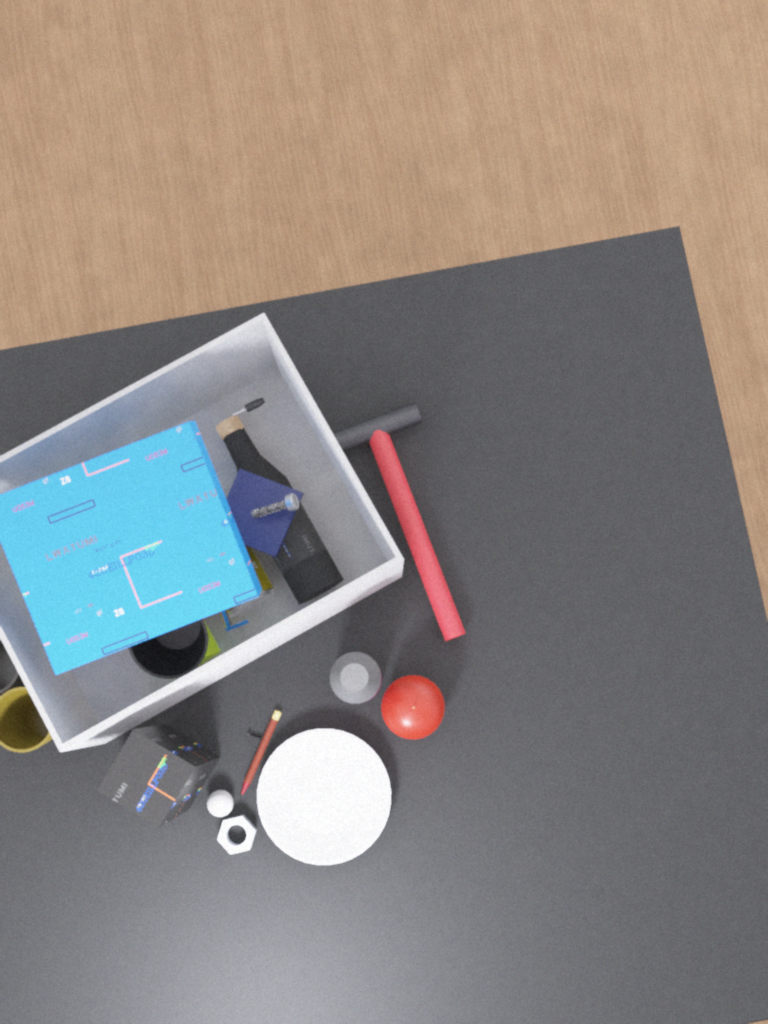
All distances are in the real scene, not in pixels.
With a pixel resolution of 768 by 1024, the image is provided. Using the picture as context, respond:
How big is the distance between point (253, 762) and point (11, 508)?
422mm

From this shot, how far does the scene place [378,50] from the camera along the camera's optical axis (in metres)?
2.641

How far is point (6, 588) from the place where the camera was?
1515mm

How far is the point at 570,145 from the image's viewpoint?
261.5cm

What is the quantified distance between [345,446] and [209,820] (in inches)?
18.33

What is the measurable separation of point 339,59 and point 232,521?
1.497 metres

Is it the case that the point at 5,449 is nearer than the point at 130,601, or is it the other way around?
the point at 130,601

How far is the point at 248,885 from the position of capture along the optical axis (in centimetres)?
157.9

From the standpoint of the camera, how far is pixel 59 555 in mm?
1398

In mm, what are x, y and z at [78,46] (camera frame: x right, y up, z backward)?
(-592, 902, -2644)

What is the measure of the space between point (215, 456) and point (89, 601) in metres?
0.304

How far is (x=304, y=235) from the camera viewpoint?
2.594 m

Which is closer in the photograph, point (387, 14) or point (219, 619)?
point (219, 619)

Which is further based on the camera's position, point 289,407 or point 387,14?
point 387,14

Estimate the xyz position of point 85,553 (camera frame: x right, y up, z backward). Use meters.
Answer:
(-0.306, -0.043, -1.399)

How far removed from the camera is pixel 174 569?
140.3cm

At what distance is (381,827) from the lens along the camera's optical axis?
5.134ft

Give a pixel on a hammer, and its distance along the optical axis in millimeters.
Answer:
[405, 504], 1610 millimeters

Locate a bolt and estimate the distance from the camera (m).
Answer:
(276, 507), 1.539 m
